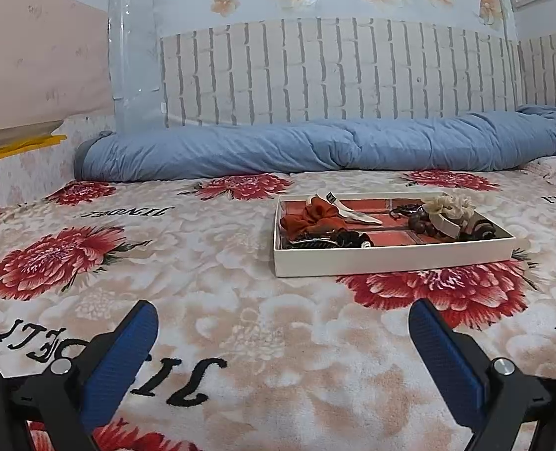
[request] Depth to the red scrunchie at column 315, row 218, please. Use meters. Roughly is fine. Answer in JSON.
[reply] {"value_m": 0.46}
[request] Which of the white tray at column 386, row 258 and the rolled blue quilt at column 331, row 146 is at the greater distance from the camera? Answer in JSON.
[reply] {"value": "rolled blue quilt"}
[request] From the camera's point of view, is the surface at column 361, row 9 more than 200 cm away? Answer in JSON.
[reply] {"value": false}
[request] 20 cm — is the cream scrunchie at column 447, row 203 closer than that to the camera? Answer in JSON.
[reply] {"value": false}
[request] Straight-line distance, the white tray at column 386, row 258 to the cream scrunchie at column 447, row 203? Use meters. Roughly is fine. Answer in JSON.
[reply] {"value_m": 0.16}
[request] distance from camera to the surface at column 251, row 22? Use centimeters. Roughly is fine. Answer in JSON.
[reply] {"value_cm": 115}
